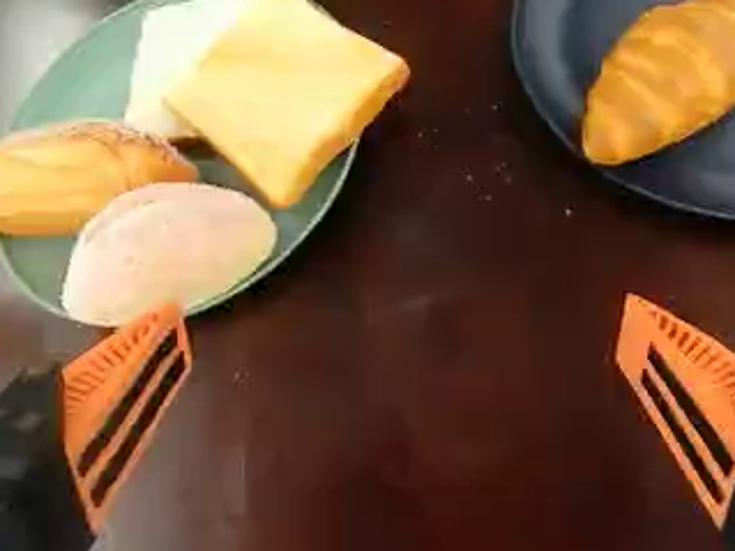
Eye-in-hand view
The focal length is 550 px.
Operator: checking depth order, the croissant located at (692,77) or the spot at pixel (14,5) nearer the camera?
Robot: the croissant located at (692,77)
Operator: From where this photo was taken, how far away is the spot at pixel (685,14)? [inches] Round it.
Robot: 10 in
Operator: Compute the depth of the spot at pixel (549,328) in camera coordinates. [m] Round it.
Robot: 0.27 m
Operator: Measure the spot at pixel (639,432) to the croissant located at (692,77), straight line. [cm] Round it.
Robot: 17 cm
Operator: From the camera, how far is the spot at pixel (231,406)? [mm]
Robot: 305 mm
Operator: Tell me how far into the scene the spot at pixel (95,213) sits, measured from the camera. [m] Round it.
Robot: 0.31 m
